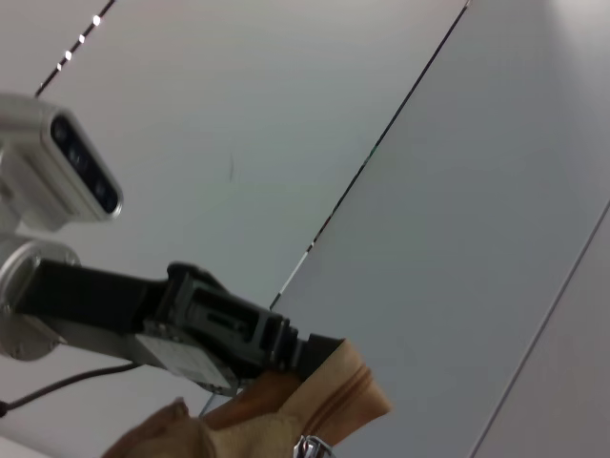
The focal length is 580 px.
From the camera, how far is pixel (x=465, y=102) (centimeters)? Leave out the unit.
76.9
How much depth separates pixel (x=544, y=381) from pixel (x=274, y=195) (centimeters)? Leave out the unit.
25.1
How far does pixel (x=430, y=45) lie from the point of view of this shot (centimeters)? Leave out the unit.
85.3
What's the distance to pixel (x=582, y=221) from the camera position (centimeters)? Leave out the unit.
60.7
